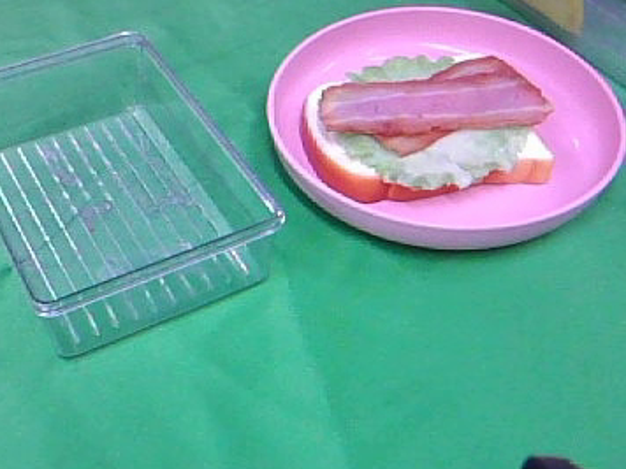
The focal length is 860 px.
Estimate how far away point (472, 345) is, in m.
0.443
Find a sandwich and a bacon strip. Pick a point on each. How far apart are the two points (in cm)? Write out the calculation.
Sandwich: pixel (419, 127), depth ≈ 50.5 cm
Bacon strip: pixel (482, 92), depth ≈ 52.0 cm
Gap in the image plane ≈ 4.7 cm
Depth gap = 52.0 − 50.5 = 1.5 cm
Total distance = √(gap in the image plane² + depth gap²) = √(4.7² + 1.5²) = 4.9 cm
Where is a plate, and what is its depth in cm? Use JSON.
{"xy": [584, 130], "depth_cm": 53.3}
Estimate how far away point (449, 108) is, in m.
0.510
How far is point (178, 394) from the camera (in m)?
0.424
